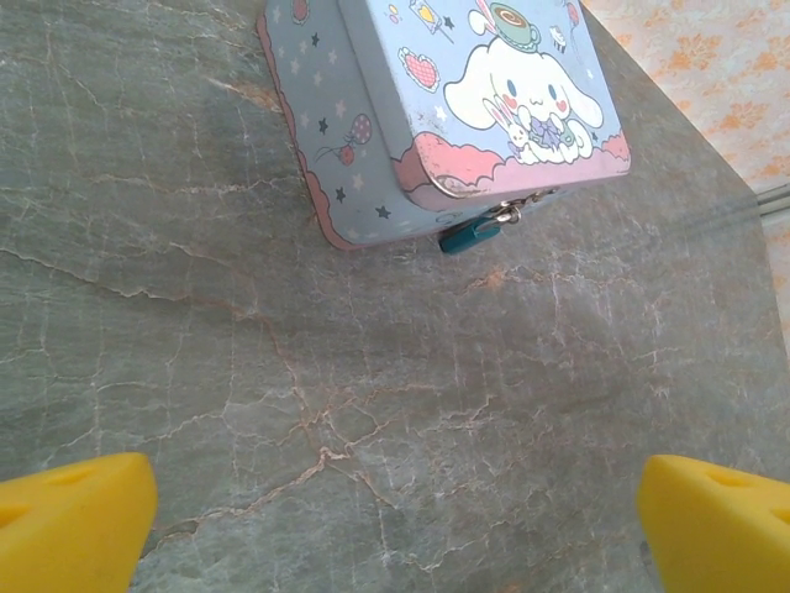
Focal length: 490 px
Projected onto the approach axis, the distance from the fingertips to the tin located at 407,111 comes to 0.111 m.
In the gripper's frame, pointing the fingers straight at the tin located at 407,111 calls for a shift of 0.004 m to the right and 0.057 m up.
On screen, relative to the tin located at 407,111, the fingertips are lower.
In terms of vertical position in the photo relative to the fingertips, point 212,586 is further down.
